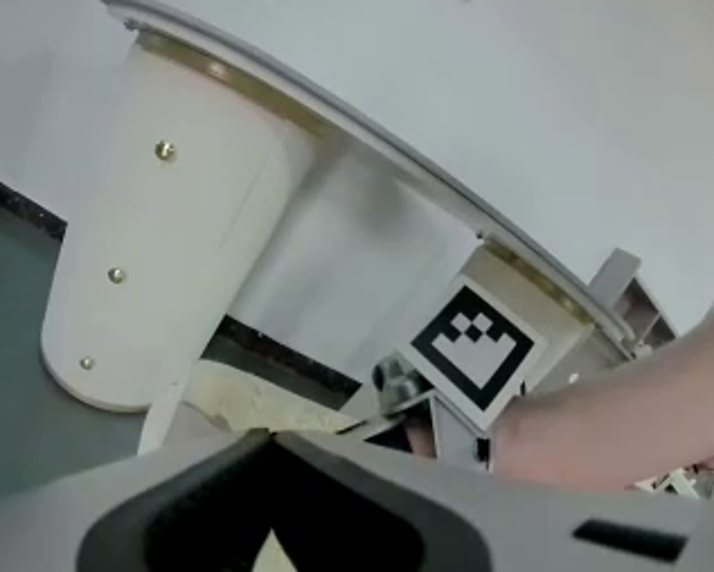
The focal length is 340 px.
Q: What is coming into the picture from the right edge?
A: It is a person's bare arm.
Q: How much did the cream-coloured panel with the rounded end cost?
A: I can't tell its price from the photo.
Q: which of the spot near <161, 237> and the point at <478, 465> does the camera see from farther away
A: spot near <161, 237>
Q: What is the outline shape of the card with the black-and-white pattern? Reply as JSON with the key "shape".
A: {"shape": "square"}
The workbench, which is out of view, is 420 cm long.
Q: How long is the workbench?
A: 420 cm
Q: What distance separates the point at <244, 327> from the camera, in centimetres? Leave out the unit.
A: 109.1
